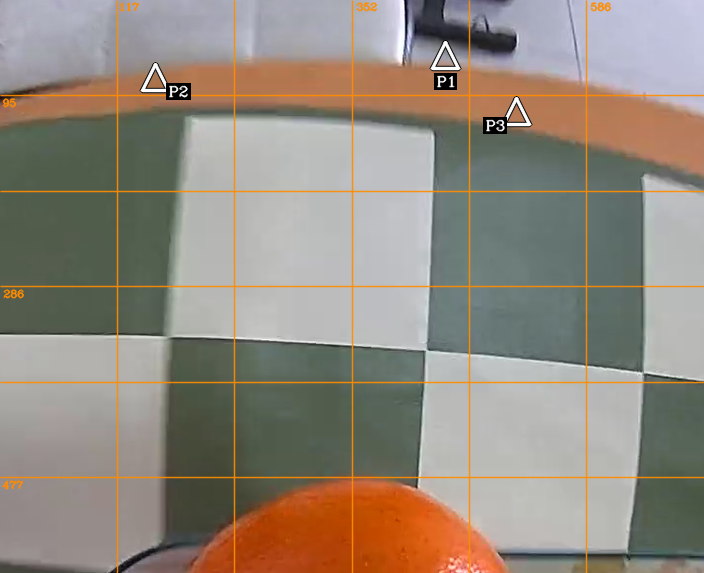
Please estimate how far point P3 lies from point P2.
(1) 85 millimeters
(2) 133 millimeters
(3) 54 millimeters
2
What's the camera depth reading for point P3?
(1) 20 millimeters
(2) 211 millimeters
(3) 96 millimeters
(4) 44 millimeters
2
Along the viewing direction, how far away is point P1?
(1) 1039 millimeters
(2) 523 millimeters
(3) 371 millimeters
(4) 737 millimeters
1
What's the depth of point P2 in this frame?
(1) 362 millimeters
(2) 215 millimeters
2
